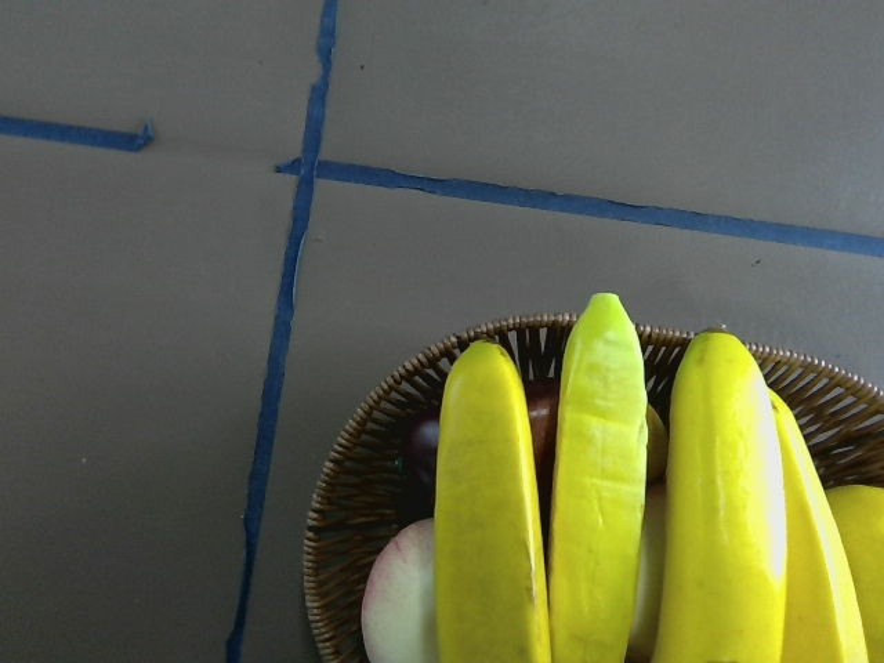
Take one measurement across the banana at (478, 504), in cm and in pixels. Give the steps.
Real span ~ 3.8 cm
Edge pixels: (436, 507), (536, 500)
Apparent span = sqrt((536 - 436)**2 + (507 - 500)**2) = 100 px
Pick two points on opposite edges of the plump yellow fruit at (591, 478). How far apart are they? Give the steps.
Real span ~ 3.3 cm
Edge pixels: (554, 476), (644, 481)
Apparent span = sqrt((644 - 554)**2 + (481 - 476)**2) = 90 px
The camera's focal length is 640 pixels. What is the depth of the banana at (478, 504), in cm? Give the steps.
Depth = focal length * real span / apparent span = 640 * 3.8 / 100 = 24.3 cm
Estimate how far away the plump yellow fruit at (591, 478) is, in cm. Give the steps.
Depth = focal length * real span / apparent span = 640 * 3.3 / 90 = 23.5 cm
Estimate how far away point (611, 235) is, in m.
0.337
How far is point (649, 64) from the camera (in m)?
0.338
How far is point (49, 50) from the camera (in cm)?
34.4
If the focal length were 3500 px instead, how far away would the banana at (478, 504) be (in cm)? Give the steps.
Depth = focal length * real span / apparent span = 3500 * 3.8 / 100 = 133.0 cm
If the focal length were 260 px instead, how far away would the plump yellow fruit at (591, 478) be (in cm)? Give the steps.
Depth = focal length * real span / apparent span = 260 * 3.3 / 90 = 9.5 cm
